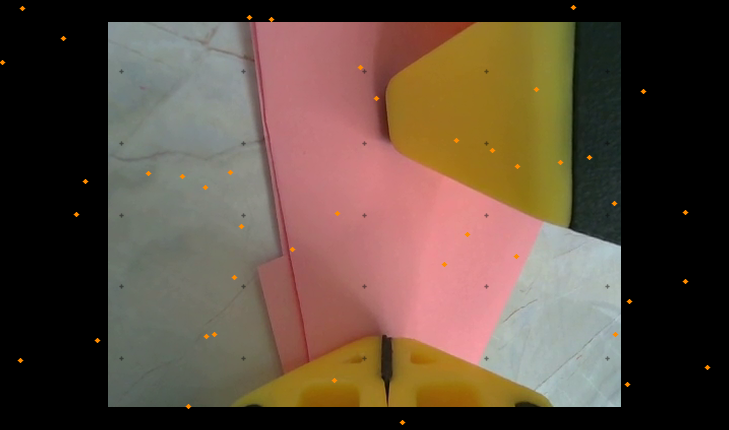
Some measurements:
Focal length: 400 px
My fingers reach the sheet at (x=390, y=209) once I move 0.001 m to the right, 0.033 m up and 0.013 m forward.
